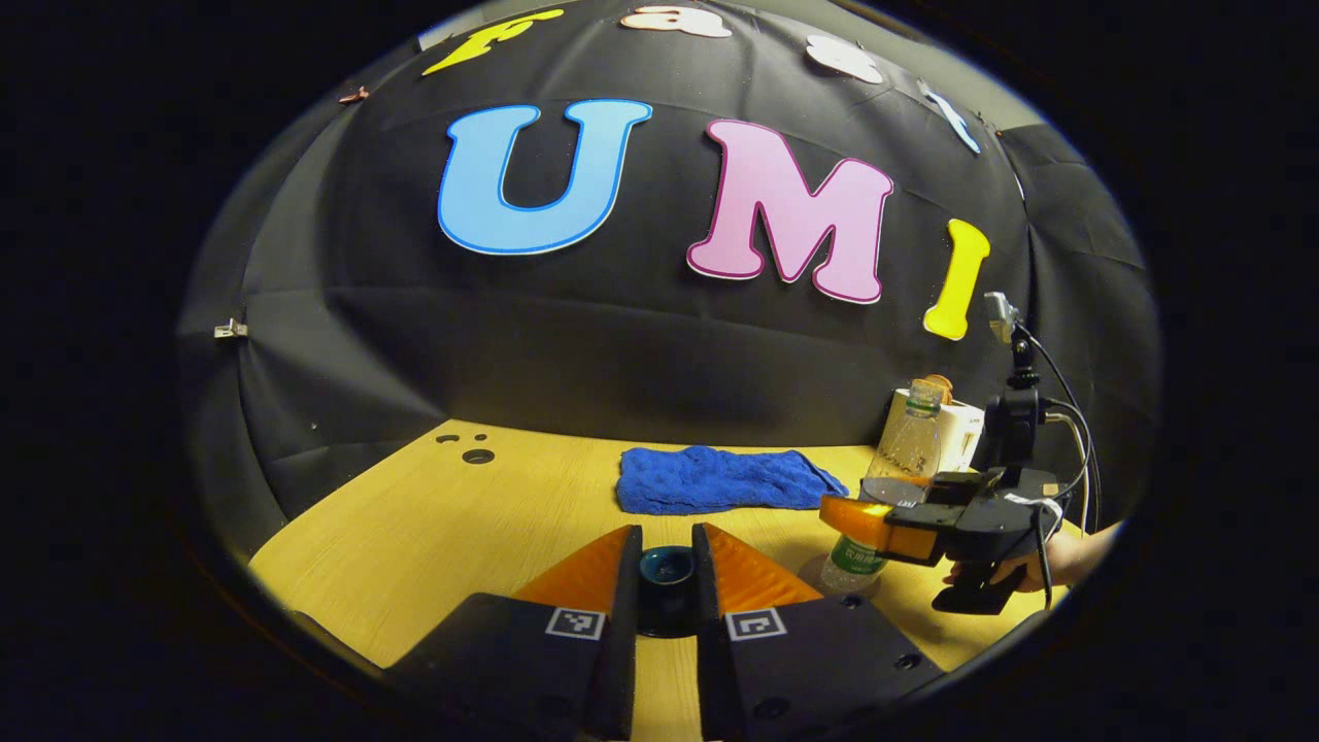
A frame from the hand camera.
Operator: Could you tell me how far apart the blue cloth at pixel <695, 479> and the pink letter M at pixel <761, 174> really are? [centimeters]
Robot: 53.8 centimetres
